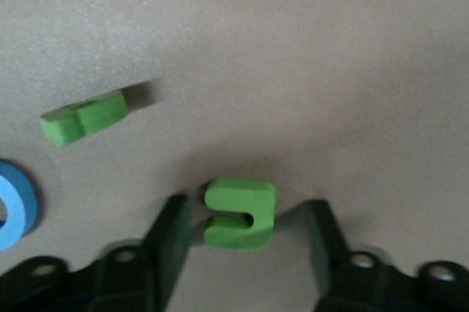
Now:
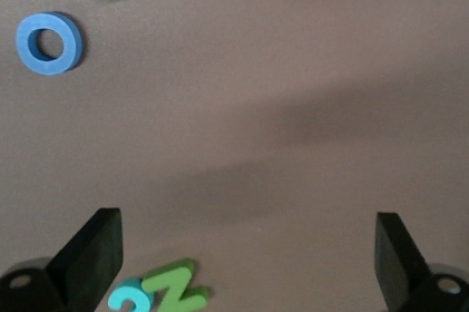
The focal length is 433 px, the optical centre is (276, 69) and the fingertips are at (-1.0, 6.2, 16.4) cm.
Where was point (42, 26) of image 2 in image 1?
out of view
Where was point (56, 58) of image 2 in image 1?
[0, 226]
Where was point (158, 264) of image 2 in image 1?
out of view
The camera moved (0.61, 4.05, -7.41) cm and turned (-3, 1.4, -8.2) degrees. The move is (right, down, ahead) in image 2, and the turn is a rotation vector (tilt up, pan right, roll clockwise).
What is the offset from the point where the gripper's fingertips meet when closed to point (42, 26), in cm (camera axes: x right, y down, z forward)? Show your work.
Same point in image 1: out of view, so can't triangulate
Estimated depth ~ 22.5 cm
Right of the camera = (x - centre x) * depth / focal length = (42 - 276) * 22.5 / 433 = -12.2 cm
Down from the camera = (y - centre y) * depth / focal length = (26 - 69) * 22.5 / 433 = -2.2 cm
From the fingertips = (right, down, depth) - fingertips = (-12.2, -2.2, 22.5) - (-1.0, 6.2, 16.4) = (-11.2, -8.4, 6.1) cm
Would closing now pinch that exact spot? no
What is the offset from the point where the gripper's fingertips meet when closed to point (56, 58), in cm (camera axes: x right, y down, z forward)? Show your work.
Same point in image 1: (0, 226)
Lens distortion: small
Without the rotation = (0, 226) rotated by (3, -1.4, 8.2) degrees = (-29, 162)
Shift in y = 162 - 58 = 104 px
Pixels from centre = 162 - 69 = 93 px
Depth = (focal length * move down - pixels from centre * move ahead) / shift = (433 * 4.05 - 93 * (-7.41)) / 104 = (1753.65 - (-689.13)) / 104 = 2442.78 / 104 = 23.5 cm
Right of the camera = (x - centre x) * depth / focal length = (56 - 276) * 23.5 / 433 = -11.9 cm
Down from the camera = (y - centre y) * depth / focal length = (58 - 69) * 23.5 / 433 = -0.6 cm
From the fingertips = (right, down, depth) - fingertips = (-11.9, -0.6, 23.5) - (-1.0, 6.2, 16.4) = (-10.9, -6.8, 7.1) cm
Would closing now pinch that exact spot? no
